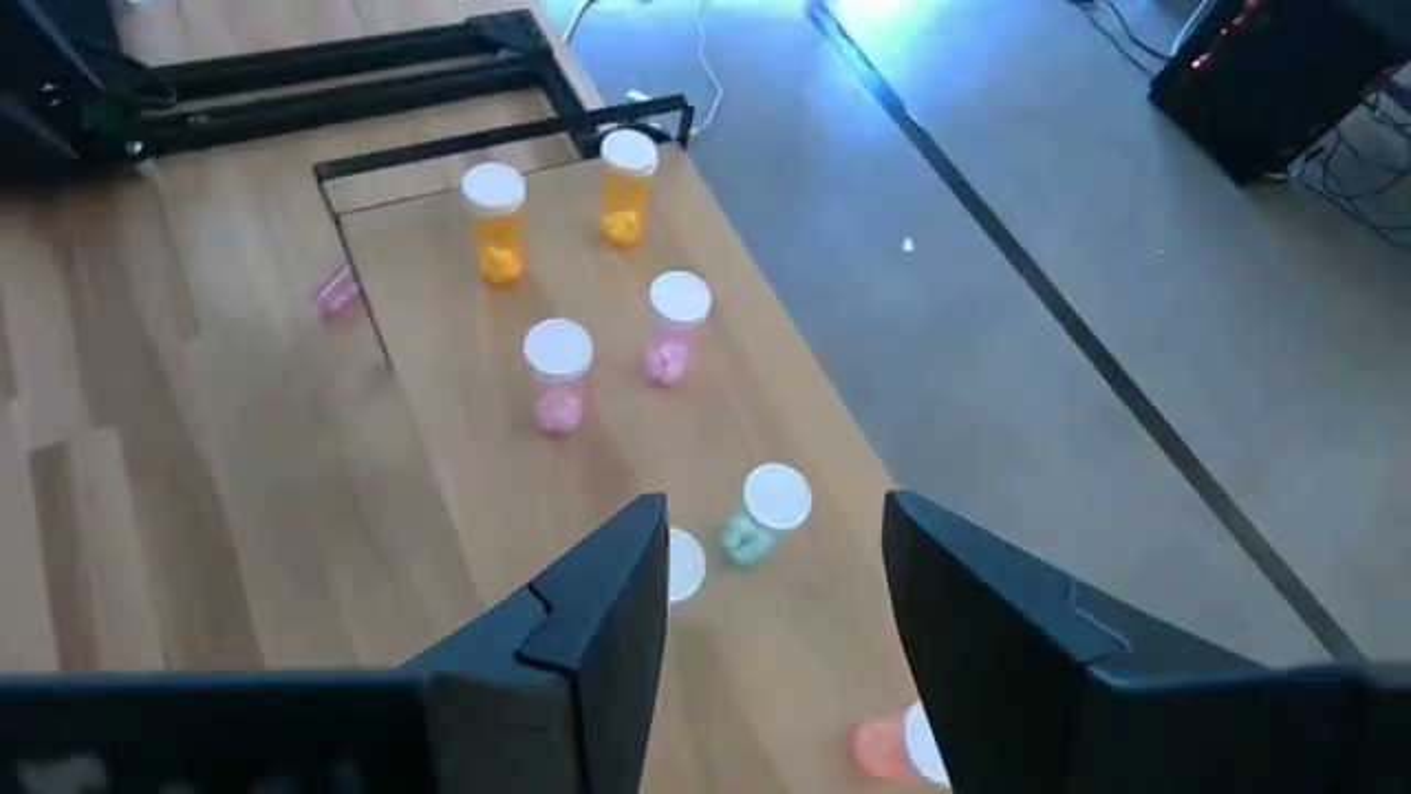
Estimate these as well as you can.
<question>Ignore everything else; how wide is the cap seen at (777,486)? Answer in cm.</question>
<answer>~2.5 cm</answer>
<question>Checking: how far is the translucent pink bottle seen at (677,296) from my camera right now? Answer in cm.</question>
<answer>~30.6 cm</answer>
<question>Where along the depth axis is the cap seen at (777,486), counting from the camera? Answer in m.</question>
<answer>~0.272 m</answer>
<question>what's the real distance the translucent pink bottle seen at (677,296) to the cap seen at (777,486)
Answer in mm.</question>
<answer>~93 mm</answer>
